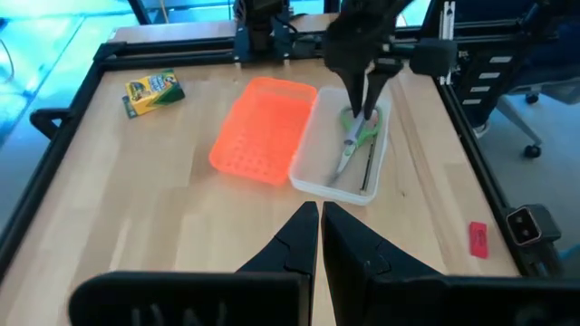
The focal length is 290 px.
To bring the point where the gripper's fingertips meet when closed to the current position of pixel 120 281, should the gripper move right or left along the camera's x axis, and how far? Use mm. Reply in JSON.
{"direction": "left", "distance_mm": 31}

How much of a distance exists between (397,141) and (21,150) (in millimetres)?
2092

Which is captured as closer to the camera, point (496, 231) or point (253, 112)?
point (496, 231)

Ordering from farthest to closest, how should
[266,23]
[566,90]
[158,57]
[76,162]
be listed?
[566,90] > [158,57] > [266,23] > [76,162]

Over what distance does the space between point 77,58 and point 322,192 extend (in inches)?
96.98

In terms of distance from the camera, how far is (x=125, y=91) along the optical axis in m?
0.621

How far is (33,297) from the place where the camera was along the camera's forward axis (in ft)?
1.303

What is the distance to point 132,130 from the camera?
55.8 cm

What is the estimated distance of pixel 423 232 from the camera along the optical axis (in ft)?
1.393

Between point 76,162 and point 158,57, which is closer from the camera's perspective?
point 76,162

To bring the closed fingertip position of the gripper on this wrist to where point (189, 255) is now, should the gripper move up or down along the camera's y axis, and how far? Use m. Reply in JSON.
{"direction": "down", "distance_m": 0.110}

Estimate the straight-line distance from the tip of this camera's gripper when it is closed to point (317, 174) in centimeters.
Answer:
37.8

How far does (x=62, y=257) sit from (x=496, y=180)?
0.669 metres

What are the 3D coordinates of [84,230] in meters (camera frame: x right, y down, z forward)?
(-0.322, 0.100, 0.449)

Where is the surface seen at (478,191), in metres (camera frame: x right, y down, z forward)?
(0.292, 0.040, 0.458)

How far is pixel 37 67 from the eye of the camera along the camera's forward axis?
2.091 m

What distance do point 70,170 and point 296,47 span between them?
0.498 meters

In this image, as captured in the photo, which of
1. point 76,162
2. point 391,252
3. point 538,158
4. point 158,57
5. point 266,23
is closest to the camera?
point 391,252

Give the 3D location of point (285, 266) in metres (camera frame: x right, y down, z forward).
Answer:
(-0.001, 0.021, 0.061)

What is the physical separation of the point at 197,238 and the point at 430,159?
0.398 metres

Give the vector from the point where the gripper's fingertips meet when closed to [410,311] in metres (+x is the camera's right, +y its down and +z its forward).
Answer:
(0.007, 0.002, -0.068)

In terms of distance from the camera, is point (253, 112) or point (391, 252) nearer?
point (391, 252)

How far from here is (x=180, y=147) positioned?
531mm

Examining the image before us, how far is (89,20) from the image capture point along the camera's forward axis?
2.392 meters

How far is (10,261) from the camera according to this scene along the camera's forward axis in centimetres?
42.5

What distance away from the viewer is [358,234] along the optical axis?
3.05 inches

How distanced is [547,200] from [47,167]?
175.3cm
